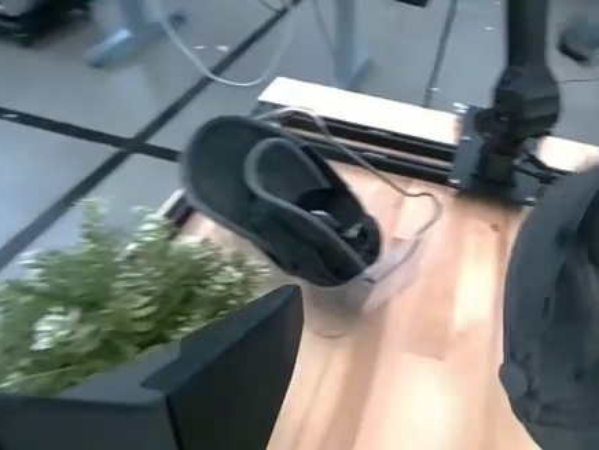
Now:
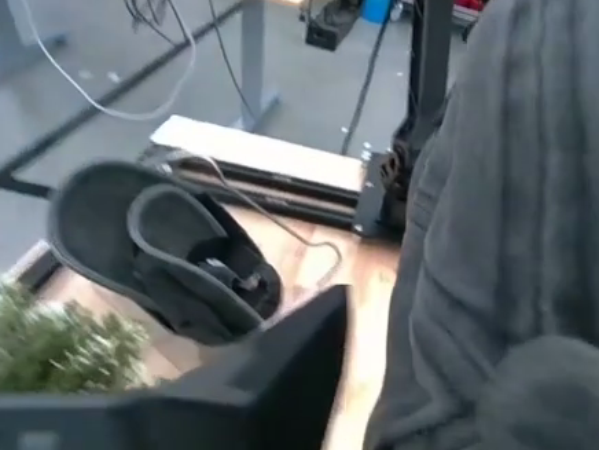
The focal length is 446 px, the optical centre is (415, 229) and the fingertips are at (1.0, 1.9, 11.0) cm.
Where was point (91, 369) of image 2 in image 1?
[223, 299]
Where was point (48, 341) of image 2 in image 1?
[190, 271]
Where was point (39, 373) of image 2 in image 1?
[184, 296]
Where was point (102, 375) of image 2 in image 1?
[231, 304]
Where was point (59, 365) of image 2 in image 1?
[199, 292]
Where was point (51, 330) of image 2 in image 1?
[192, 262]
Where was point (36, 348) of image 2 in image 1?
[181, 275]
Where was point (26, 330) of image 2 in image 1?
[174, 260]
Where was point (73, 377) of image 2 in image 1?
[209, 305]
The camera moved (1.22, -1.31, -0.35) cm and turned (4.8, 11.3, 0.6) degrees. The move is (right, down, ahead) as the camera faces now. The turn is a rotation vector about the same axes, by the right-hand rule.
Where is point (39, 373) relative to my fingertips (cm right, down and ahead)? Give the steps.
In image 1: (184, 296)
Lens distortion: small
Without the rotation = (184, 296) rotated by (-4.8, -11.3, -0.6) degrees = (53, 350)
Parallax in y = 350 - 373 = -23 px
Pixels from centre = 350 - 229 = 121 px
Depth = (focal length * move down - pixels from centre * move ahead) / parallax = (446 * (-1.31) - 121 * (-0.35)) / (-23) = (-584.26 - (-42.35)) / (-23) = -541.91 / (-23) = 23.6 cm
Right of the camera: about -20.2 cm
Down from the camera: about 7.7 cm
Offset = (right, down, depth) - fingertips = (-20.2, 7.7, 23.6) - (1.0, 1.9, 11.0) = (-21.2, 5.8, 12.6) cm
Between the fingers? no
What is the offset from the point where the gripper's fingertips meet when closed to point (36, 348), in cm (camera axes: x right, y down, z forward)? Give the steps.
In image 1: (181, 275)
Lens distortion: small
Without the rotation = (181, 275) rotated by (-4.8, -11.3, -0.6) degrees = (50, 326)
Parallax in y = 326 - 348 = -22 px
Pixels from centre = 326 - 229 = 97 px
Depth = (focal length * move down - pixels from centre * move ahead) / parallax = (446 * (-1.31) - 97 * (-0.35)) / (-22) = (-584.26 - (-33.95)) / (-22) = -550.31 / (-22) = 25.0 cm
Right of the camera: about -21.6 cm
Down from the camera: about 6.8 cm
Offset = (right, down, depth) - fingertips = (-21.6, 6.8, 25.0) - (1.0, 1.9, 11.0) = (-22.6, 4.9, 14.0) cm
Between the fingers? no
